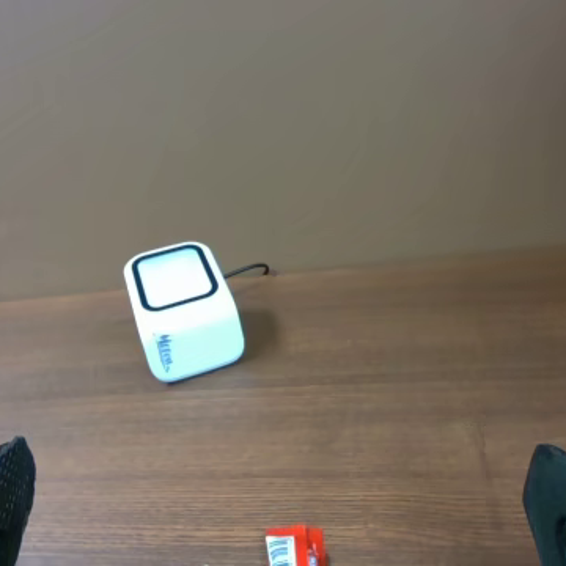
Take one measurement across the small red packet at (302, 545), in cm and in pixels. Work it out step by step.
Physical span ≈ 3.3 cm
Edge pixels: (266, 545), (324, 545)
Span in pixels = 324 - 266 = 58 px
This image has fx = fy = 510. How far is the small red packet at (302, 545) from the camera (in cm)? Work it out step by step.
Depth = focal length * physical span / span in pixels = 510 * 3.3 / 58 = 29.0 cm
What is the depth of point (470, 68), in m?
0.521
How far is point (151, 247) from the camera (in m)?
0.650
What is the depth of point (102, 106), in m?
0.576
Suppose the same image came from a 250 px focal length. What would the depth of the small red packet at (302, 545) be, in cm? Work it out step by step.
Depth = focal length * physical span / span in pixels = 250 * 3.3 / 58 = 14.2 cm
